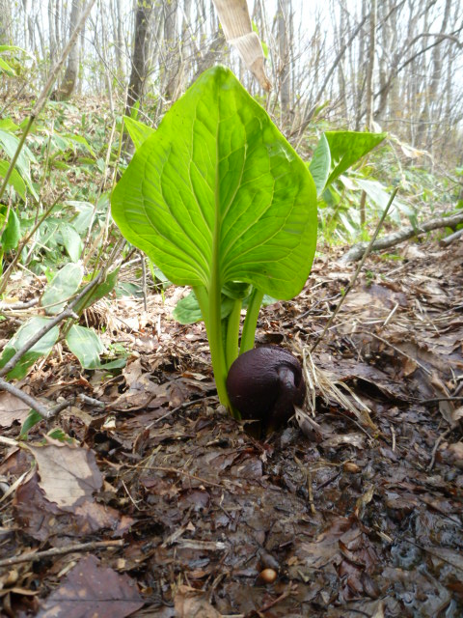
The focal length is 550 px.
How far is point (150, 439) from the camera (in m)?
0.44
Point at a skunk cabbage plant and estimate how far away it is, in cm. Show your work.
Position in the image: (221, 209)
Opposite edges: (201, 75), (232, 411)
Span in pixels = √((232 - 201)² + (411 - 75)²) = 337 px
Actual span ≈ 23.5 cm
Distance from the camera = focal length × actual span / span in pixels = 550 × 23.5 / 337 = 38.4 cm
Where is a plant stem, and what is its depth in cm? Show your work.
Position in the image: (232, 333)
Opposite edges: (228, 369), (236, 300)
Span in pixels = √((236 - 228)² + (369 - 300)²) = 69 px
Actual span ≈ 5.9 cm
Distance from the camera = focal length × actual span / span in pixels = 550 × 5.9 / 69 = 47.0 cm
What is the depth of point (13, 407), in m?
0.51
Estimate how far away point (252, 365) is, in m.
0.43
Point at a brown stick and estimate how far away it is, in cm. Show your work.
Position in the image: (358, 270)
Opposite edges: (312, 351), (396, 187)
Span in pixels = √((396 - 312)² + (351 - 187)²) = 184 px
Actual span ≈ 15.9 cm
Distance from the camera = focal length × actual span / span in pixels = 550 × 15.9 / 184 = 47.5 cm
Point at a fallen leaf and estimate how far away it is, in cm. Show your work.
Position in the image: (67, 473)
Opposite edges: (36, 445), (90, 497)
Span in pixels = √((90 - 36)² + (497 - 445)²) = 75 px
Actual span ≈ 5.0 cm
Distance from the camera = focal length × actual span / span in pixels = 550 × 5.0 / 75 = 36.7 cm
